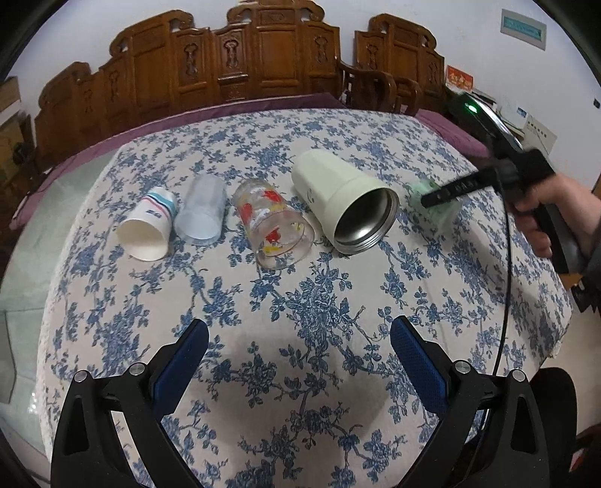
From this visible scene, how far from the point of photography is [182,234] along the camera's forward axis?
264 mm

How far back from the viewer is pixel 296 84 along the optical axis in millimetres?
1016

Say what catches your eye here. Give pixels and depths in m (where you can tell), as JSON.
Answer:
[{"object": "printed glass", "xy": [274, 225]}, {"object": "paper cup", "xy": [148, 225], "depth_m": 0.221}, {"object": "clear plastic cup", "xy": [201, 210]}, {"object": "green cup", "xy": [440, 216], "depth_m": 0.267}, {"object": "cream steel tumbler", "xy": [338, 195], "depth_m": 0.224}]

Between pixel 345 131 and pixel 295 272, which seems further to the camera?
pixel 345 131

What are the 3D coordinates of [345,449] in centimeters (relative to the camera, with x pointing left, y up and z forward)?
(-4.0, -17.1, 14.7)

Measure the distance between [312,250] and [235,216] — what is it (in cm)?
11.8

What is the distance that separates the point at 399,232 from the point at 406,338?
0.761 ft

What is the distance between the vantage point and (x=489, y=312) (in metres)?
0.23

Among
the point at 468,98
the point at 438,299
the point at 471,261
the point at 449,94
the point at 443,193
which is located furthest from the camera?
the point at 449,94

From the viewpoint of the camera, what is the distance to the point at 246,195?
25.5cm

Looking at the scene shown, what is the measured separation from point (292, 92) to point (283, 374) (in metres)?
1.32

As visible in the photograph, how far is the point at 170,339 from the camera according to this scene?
0.20m

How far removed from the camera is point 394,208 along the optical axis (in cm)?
25.2

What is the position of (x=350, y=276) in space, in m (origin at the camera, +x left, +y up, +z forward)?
(-0.056, -0.024, 0.256)

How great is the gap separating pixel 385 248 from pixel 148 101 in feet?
4.59

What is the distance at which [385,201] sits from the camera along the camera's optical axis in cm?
25.8

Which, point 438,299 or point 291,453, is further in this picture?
point 438,299

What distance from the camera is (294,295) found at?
0.787 ft
